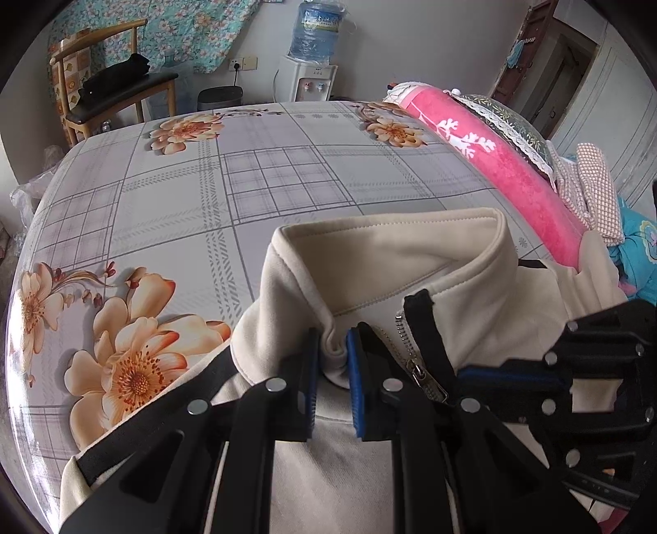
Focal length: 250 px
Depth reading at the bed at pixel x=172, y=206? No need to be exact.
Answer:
16 cm.
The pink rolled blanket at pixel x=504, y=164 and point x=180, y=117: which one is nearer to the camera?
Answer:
Point x=180, y=117.
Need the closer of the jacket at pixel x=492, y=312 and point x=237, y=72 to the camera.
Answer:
The jacket at pixel x=492, y=312.
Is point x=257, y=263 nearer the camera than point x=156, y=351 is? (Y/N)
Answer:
N.
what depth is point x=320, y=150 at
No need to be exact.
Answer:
24 cm.
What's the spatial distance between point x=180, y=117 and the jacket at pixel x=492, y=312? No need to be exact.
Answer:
39 cm.
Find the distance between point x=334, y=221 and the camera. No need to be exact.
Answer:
14 cm.
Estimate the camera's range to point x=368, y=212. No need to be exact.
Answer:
20 cm.
